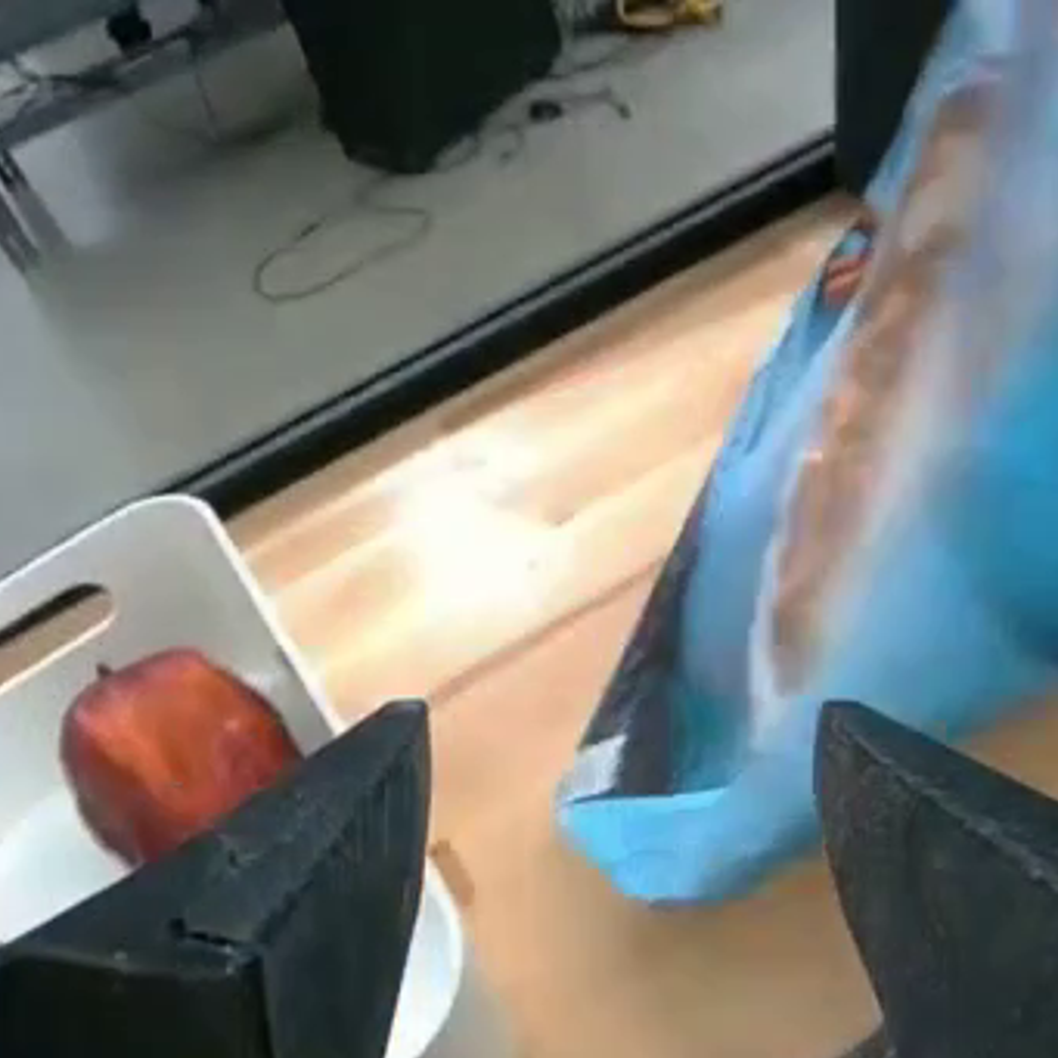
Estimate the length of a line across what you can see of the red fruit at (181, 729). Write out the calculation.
Physical span ≈ 5.3 cm
Endpoints: (78, 798), (246, 687)
Apparent span = √((246 − 78)² + (798 − 687)²) = 201 px
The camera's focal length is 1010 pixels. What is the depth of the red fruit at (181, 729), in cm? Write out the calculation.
Depth = focal length × physical span / apparent span = 1010 × 5.3 / 201 = 26.6 cm
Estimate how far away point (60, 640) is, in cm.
31.3
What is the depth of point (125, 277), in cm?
235.9
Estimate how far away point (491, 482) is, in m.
0.384
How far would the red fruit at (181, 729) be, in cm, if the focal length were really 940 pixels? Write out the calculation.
Depth = focal length × physical span / apparent span = 940 × 5.3 / 201 = 24.8 cm
